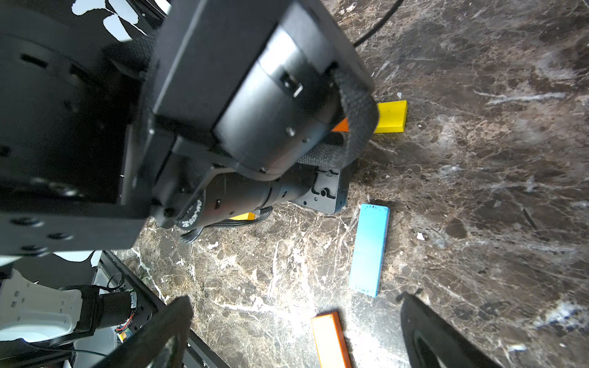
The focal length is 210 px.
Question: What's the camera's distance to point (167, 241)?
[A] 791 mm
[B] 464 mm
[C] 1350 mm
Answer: [B] 464 mm

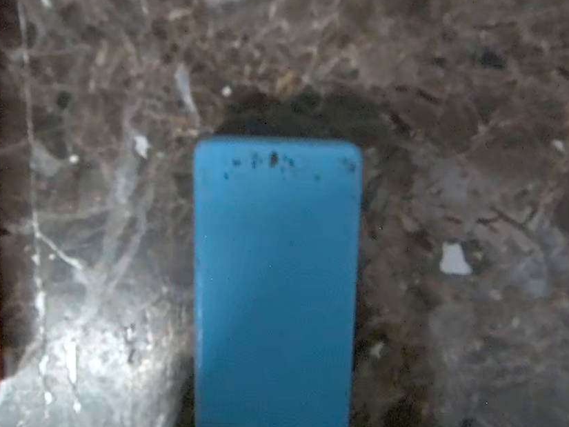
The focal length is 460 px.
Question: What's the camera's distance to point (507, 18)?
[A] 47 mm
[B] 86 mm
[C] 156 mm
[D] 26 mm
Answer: [B] 86 mm

